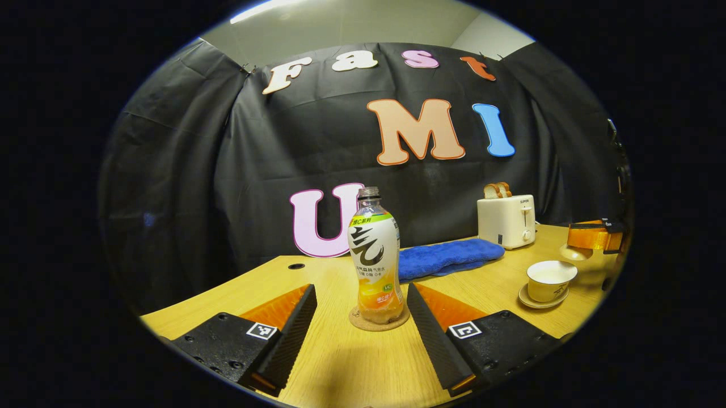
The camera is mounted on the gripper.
Q: A robot ignoring depth compares the image sizes of the bottle located at 374,237 and the boxy cream toaster located at 505,214. Would it overestimate or underestimate the true size of the bottle located at 374,237 relative to the boxy cream toaster located at 505,214?
A: Overestimate.
Q: To slide the boxy cream toaster located at 505,214 horizontally in the image until it touches the bottle located at 374,237, which way does the boxy cream toaster located at 505,214 move, right or left?
A: Left.
Q: Suppose the planner flips the frame vertically. Which side, right or left, holds the boxy cream toaster located at 505,214?
A: Right.
